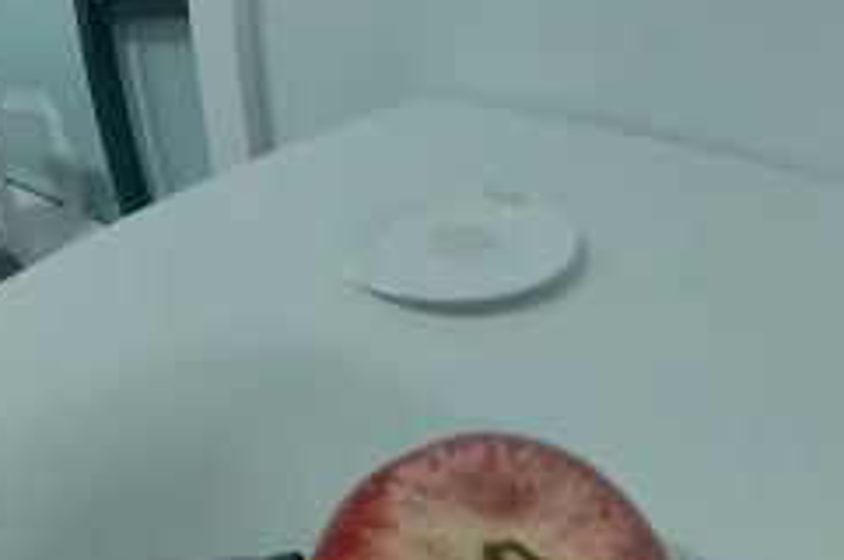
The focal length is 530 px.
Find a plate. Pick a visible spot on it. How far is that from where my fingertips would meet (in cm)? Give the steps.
Where the fingertips would meet: at (454, 551), depth ≈ 10.7 cm
Plate: at (488, 246), depth ≈ 32.2 cm
Forward = object depth - fingertip depth = 32.2 - 10.7 = 21.5 cm
Right of the fingertips ≈ 0.8 cm
Down from the fingertips ≈ -8.8 cm
Distance = √(forward² + right² + down²) = √(21.5² + 0.8² + (-8.8)²) = 23.2 cm
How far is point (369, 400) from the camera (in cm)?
22.3
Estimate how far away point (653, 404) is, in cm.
22.6
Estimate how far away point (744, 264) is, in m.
0.330
